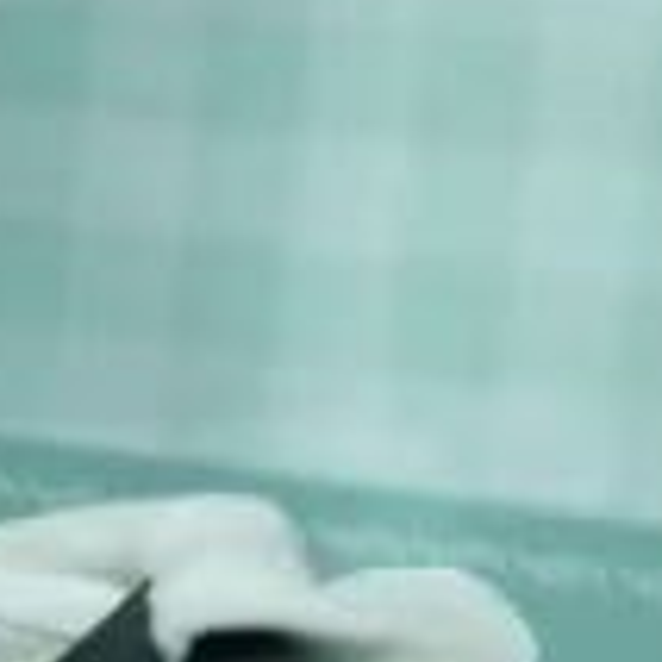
### Depth of the spot at pixel x=346, y=259 from the viewer? Reply in plain English.
The camera is separated from the spot at pixel x=346, y=259 by 53.3 centimeters.

### From this vantage point, how far off is the spot at pixel x=608, y=302? Reply in plain English.
The distance from the camera to the spot at pixel x=608, y=302 is 52.8 centimeters.

### The spot at pixel x=633, y=352 is how far from the camera? Reply in plain English.
The camera is separated from the spot at pixel x=633, y=352 by 52.5 centimeters.

### At what distance from the camera does the spot at pixel x=284, y=15 appear? Reply in plain English.
From the look of it, the spot at pixel x=284, y=15 is 54.3 centimeters from the camera.

### What's the range from the camera to the spot at pixel x=315, y=359? Reply in plain English.
The spot at pixel x=315, y=359 appears at a camera distance of 52.8 centimeters.

